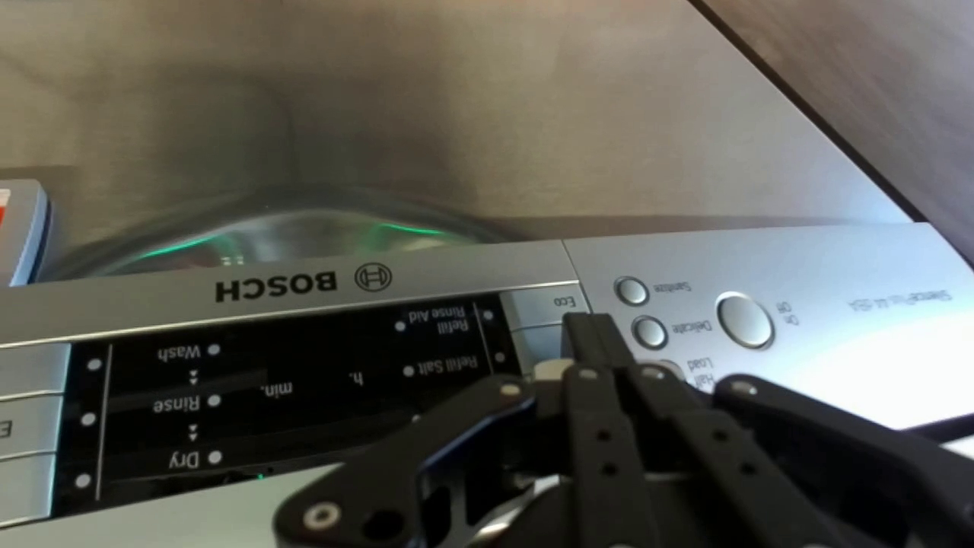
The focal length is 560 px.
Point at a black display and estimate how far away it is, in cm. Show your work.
Pixel: (245, 400)
Edges: (263, 319), (292, 469)
Size in pixels = √((292 − 263)² + (469 − 319)²) = 153 px
Physical size ≈ 4.4 cm
Depth = focal length × physical size / size in pixels = 560 × 4.4 / 153 = 16.1 cm
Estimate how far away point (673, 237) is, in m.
0.221
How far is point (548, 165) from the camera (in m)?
0.252
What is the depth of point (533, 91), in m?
0.290
